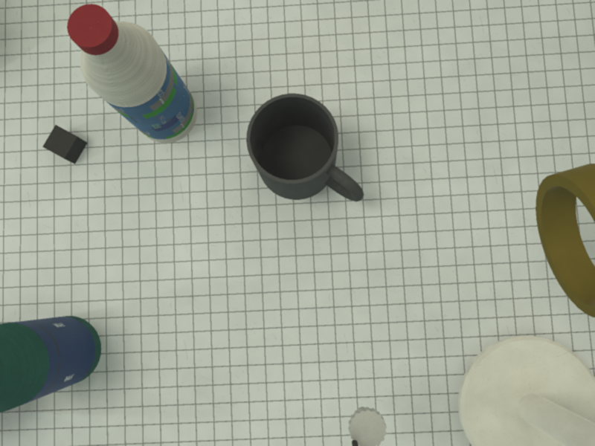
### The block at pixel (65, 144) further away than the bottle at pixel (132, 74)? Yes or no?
yes

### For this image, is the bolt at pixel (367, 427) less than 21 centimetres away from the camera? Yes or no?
no

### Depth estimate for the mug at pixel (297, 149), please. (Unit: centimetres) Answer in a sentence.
Looking through the camera, the mug at pixel (297, 149) is about 55.7 centimetres away.

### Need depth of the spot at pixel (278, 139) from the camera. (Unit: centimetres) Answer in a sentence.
The spot at pixel (278, 139) is at a depth of 55.9 centimetres.

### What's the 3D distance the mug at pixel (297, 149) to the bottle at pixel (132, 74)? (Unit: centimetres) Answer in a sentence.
The distance separating the mug at pixel (297, 149) and the bottle at pixel (132, 74) is roughly 18.7 centimetres.

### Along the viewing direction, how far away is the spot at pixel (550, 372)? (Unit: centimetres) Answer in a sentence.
Along the camera's viewing axis, the spot at pixel (550, 372) is 51.6 centimetres out.

